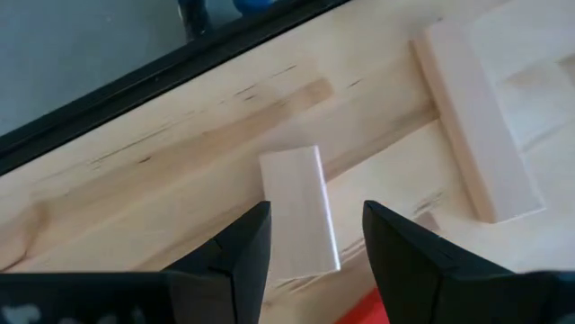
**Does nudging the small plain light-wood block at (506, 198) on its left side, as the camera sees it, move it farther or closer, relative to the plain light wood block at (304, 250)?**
farther

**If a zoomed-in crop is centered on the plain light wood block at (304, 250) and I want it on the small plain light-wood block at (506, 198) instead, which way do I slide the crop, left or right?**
right

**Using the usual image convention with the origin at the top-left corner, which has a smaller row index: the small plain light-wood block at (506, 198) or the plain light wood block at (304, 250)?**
the small plain light-wood block

